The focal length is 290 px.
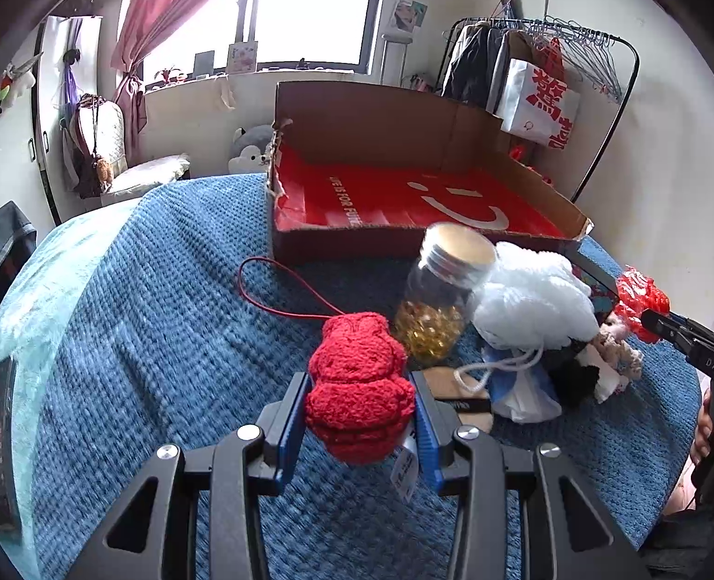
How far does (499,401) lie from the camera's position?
14.0 centimetres

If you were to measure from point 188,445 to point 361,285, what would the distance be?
15.8 cm

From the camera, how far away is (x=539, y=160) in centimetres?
100.8

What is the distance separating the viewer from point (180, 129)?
1341 mm

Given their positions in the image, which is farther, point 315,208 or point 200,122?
point 200,122

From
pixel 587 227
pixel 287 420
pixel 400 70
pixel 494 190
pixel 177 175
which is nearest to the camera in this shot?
pixel 287 420

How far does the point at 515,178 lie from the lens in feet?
1.215

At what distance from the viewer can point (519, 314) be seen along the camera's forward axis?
0.468ft

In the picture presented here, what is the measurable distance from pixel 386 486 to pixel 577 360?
0.158 meters

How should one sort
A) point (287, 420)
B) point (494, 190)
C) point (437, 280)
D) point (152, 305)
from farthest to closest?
1. point (494, 190)
2. point (152, 305)
3. point (437, 280)
4. point (287, 420)

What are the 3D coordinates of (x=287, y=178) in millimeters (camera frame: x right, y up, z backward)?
(-75, 121, -285)

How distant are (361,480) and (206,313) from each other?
0.143 meters

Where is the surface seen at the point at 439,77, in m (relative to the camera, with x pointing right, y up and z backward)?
(0.518, 1.357, -1.374)

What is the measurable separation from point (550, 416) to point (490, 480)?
12.5 centimetres

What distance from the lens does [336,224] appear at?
0.885 feet

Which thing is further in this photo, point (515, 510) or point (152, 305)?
point (152, 305)

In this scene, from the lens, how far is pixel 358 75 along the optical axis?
141.2cm

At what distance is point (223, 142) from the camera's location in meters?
1.488

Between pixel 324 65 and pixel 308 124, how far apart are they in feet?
5.174

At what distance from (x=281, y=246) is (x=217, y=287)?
5.7 centimetres

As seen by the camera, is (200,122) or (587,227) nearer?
(587,227)

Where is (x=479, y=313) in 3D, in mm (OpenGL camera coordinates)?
(73, -13, -158)

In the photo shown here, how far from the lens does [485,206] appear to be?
0.380m
